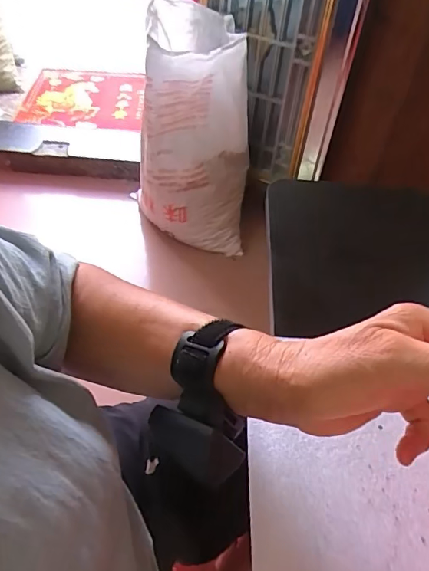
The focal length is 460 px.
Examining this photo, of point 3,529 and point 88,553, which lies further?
point 88,553

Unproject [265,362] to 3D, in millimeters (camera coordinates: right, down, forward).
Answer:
(29, 44, 265)

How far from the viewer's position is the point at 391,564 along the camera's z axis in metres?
0.287

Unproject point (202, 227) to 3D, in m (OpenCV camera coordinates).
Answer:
(-0.039, -0.182, 1.454)

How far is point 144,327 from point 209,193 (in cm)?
106.7

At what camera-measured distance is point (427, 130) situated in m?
1.507

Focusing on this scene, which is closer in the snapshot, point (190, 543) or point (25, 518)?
point (25, 518)

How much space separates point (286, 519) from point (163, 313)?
0.531ft

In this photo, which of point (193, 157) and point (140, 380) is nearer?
point (140, 380)

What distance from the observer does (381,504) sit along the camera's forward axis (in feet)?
1.025

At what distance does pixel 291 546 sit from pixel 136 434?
272 millimetres

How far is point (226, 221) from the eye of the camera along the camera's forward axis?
4.760 ft

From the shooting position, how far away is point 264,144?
1414 millimetres

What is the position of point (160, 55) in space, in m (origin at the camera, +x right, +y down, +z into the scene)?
(-0.119, -0.503, 1.029)

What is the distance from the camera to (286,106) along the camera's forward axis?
4.359 ft

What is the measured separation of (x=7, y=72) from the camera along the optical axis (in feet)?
6.419

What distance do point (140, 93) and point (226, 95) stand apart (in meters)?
0.805

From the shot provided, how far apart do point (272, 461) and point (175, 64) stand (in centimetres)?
95.2

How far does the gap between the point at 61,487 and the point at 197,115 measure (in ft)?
3.627

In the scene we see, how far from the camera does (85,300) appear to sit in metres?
0.348

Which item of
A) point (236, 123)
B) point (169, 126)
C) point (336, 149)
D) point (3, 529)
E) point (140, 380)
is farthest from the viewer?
point (336, 149)

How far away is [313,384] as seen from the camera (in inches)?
9.32

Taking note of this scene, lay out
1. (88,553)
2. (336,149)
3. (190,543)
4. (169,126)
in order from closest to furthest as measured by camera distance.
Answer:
(88,553), (190,543), (169,126), (336,149)
